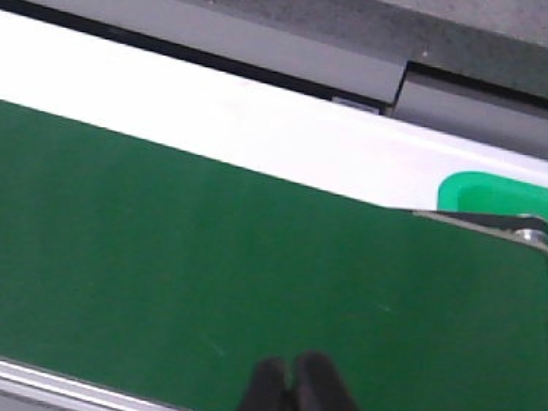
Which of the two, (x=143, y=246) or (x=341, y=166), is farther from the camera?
(x=341, y=166)

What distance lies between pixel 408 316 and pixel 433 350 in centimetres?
2.0

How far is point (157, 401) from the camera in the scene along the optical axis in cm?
27.9

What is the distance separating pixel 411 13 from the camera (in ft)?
1.626

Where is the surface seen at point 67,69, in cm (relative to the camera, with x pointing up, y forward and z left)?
(9.8, 52.8, 14.9)

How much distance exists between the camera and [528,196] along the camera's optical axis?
473mm

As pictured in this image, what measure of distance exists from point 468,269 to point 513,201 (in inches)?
5.24

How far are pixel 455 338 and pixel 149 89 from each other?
0.994ft

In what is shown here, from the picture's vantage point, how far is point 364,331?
12.64 inches

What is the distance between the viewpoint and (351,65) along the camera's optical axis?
546mm

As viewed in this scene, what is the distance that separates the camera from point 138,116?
505 millimetres

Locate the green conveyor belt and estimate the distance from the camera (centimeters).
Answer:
[160, 262], 32.8 centimeters

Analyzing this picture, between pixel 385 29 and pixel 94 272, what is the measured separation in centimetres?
29.1

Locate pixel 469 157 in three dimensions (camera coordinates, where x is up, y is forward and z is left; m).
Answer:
(0.036, 0.543, -0.148)

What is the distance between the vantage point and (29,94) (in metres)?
0.500

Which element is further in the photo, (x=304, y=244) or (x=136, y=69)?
(x=136, y=69)

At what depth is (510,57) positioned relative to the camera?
50.1 cm

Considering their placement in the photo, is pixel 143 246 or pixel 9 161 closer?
pixel 143 246
